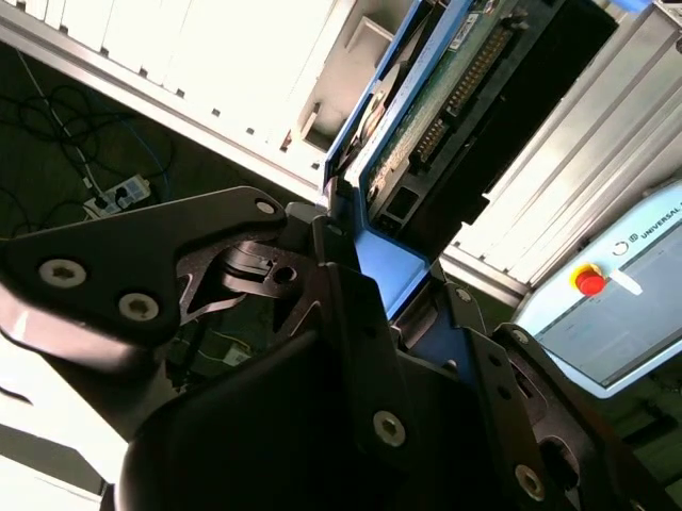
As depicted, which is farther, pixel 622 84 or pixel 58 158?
pixel 58 158

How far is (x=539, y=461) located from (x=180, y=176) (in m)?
1.428

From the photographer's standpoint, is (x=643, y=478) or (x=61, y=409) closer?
(x=61, y=409)

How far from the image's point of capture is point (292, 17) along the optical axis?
1.315 ft

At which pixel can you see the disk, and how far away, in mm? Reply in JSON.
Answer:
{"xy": [458, 96], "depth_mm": 115}

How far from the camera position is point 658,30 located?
1.327 feet

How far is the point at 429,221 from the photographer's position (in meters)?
0.129

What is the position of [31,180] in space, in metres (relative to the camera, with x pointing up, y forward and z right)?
(0.238, 1.360, -1.005)

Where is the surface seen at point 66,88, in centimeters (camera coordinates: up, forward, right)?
(48.5, 122.7, -80.4)

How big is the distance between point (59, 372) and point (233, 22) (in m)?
0.421

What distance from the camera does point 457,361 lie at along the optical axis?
10.1 centimetres

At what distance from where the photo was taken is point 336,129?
446mm

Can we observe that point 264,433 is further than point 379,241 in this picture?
No

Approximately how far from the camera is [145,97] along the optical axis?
441mm

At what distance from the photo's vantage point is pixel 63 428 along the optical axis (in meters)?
0.070

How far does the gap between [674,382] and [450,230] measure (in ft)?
7.370

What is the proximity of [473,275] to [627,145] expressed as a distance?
22.4cm

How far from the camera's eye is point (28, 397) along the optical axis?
71 mm
